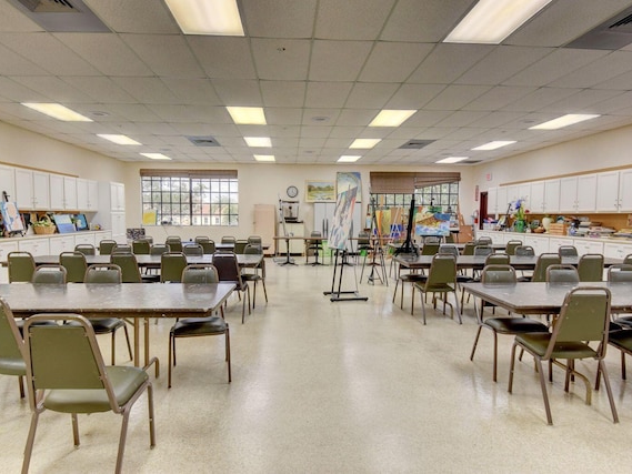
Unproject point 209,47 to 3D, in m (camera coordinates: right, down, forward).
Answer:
(-1.14, -2.03, 3.77)

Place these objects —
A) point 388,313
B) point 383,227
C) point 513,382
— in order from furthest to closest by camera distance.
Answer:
point 383,227
point 388,313
point 513,382

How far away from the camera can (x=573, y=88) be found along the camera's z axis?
16.4 ft

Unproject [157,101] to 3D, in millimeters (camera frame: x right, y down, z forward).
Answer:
(-2517, -2147, 5562)

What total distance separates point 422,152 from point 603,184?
4.11m

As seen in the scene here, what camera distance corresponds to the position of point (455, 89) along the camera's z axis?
5.04 m

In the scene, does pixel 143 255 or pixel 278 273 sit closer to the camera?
pixel 143 255

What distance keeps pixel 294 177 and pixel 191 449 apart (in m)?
10.6

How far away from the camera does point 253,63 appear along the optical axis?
418cm

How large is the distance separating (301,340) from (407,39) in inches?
138

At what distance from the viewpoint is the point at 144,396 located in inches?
113

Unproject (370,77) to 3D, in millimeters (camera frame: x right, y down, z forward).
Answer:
(703, -2067, 4567)

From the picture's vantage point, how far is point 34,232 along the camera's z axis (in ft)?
25.0

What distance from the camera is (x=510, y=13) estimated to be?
3254 millimetres

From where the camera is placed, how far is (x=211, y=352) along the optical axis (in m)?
3.90

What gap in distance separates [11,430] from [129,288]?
127 centimetres

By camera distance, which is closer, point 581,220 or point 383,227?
point 581,220

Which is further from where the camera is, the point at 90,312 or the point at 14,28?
the point at 14,28

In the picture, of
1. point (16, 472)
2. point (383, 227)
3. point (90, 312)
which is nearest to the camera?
point (16, 472)

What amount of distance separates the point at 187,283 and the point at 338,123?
4608 millimetres

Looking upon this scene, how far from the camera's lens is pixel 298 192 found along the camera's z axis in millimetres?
12330

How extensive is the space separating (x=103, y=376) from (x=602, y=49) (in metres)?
5.39

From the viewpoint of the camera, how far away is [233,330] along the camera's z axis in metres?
4.63
